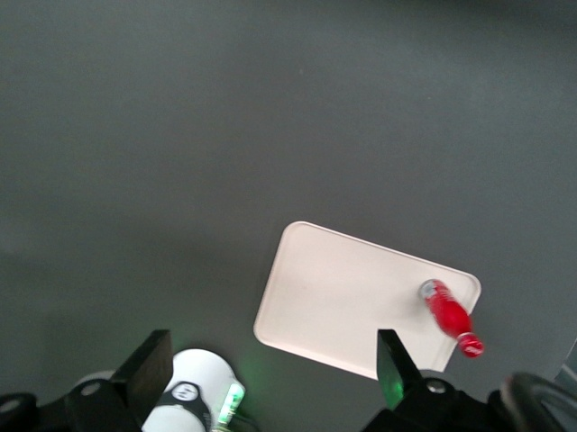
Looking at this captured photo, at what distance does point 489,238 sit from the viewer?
0.617 metres

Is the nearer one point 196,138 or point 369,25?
point 369,25

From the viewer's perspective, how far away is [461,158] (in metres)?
0.593

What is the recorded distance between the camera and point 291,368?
70.1 centimetres

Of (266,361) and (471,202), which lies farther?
(266,361)

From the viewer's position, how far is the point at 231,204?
2.098ft

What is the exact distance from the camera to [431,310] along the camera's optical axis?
0.575 meters

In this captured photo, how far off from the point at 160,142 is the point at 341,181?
333 millimetres

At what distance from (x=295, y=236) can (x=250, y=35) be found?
35.4cm

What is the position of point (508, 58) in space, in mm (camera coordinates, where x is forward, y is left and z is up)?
(556, -349, 255)

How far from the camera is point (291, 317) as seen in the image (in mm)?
674

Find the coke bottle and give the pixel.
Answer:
(448,315)

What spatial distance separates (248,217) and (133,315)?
1.049 feet

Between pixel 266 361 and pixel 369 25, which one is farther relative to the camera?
pixel 266 361

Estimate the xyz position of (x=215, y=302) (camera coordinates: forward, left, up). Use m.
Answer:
(0.683, 0.151, -0.170)

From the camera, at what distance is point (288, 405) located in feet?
2.358

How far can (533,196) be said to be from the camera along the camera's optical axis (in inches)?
23.48

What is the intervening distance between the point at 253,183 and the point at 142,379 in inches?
20.79

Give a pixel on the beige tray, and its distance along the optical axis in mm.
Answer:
(352, 298), 657 mm
